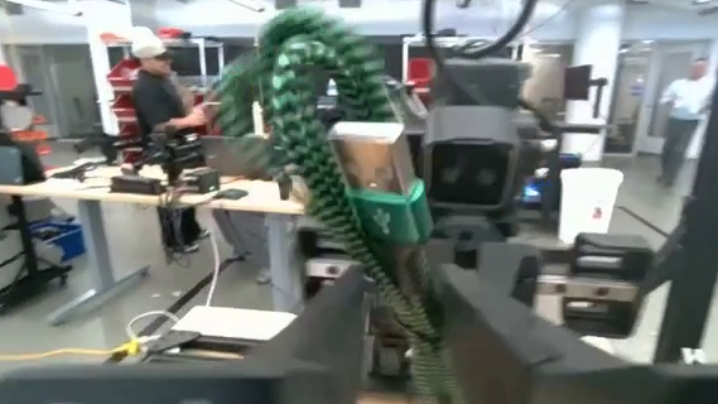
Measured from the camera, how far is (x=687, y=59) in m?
4.233

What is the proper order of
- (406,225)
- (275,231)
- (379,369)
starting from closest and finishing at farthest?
(406,225), (379,369), (275,231)

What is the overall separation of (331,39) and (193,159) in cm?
231.2

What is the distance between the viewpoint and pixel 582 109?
342.6cm

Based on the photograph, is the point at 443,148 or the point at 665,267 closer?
the point at 443,148

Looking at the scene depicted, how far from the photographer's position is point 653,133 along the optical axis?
14.428 feet

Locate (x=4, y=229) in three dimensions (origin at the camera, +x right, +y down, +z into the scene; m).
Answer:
(-2.093, 0.161, 2.427)

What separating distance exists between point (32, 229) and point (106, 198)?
1.194 metres

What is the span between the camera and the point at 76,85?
4.504m

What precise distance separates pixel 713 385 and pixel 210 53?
5.213 meters

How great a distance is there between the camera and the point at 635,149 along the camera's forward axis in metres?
4.452

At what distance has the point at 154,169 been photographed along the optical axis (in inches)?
87.27

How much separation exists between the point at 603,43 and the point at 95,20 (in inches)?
216.82

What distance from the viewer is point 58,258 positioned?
276.3 cm

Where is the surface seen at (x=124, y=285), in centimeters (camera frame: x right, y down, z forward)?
(-154.8, 55.5, 269.3)

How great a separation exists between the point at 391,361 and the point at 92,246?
2.603m

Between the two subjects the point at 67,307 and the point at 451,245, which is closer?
the point at 451,245

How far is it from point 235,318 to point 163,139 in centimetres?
154.1

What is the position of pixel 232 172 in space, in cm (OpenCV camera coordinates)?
(-68.7, -16.0, 224.4)

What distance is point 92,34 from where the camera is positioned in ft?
14.904

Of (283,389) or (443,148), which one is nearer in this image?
(283,389)

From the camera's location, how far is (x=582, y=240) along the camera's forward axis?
20.9 cm

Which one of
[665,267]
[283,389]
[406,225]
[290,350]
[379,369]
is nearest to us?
[283,389]
